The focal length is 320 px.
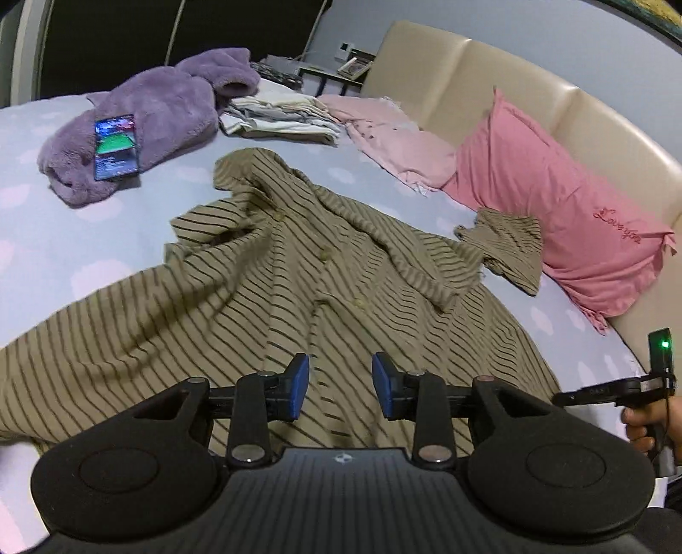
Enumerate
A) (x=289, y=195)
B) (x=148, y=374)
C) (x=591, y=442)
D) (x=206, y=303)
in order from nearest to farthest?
(x=591, y=442), (x=148, y=374), (x=206, y=303), (x=289, y=195)

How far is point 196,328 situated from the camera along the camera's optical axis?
23.6 centimetres

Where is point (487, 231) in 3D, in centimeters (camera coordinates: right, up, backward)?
(32.7, 11.9, -66.6)

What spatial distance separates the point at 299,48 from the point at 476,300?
6.827ft

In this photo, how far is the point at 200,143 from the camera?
1.728 feet

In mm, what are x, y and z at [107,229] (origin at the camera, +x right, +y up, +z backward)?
(-284, 65, -296)

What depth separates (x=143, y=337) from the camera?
21.2 centimetres

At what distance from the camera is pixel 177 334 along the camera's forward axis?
225 mm

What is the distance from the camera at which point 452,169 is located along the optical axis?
2.657ft

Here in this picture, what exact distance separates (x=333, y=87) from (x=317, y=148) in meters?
0.803

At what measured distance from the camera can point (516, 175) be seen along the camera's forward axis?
28.20 inches

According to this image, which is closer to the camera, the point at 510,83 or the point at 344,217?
the point at 344,217

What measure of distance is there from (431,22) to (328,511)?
5.831ft

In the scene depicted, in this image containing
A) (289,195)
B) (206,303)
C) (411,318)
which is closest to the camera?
(206,303)

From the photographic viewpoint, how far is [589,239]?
60.8 centimetres

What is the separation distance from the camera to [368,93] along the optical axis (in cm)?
119.4

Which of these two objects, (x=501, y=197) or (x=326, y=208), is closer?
(x=326, y=208)

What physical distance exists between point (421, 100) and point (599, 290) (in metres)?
0.890

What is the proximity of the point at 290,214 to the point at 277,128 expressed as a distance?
0.349m

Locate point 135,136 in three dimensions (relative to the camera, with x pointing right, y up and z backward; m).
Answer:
(-0.331, 0.233, -0.377)

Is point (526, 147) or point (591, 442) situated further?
point (526, 147)

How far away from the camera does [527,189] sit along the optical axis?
70.1 centimetres

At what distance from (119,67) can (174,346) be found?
6.884ft
